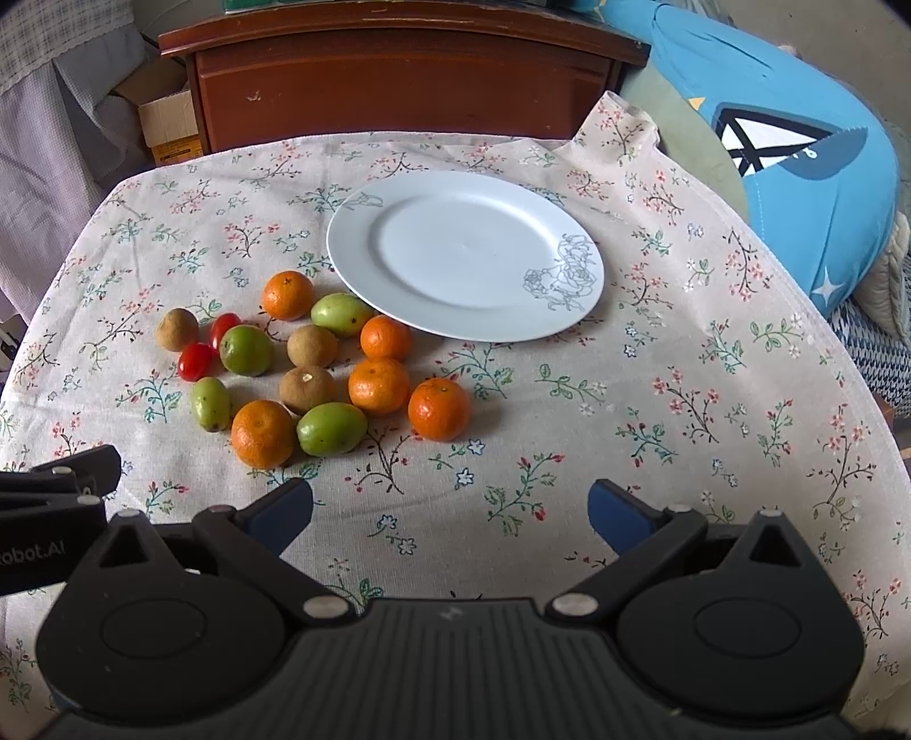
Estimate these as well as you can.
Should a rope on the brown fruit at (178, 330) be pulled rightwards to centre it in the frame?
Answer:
yes
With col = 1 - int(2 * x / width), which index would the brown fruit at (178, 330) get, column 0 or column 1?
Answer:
column 1
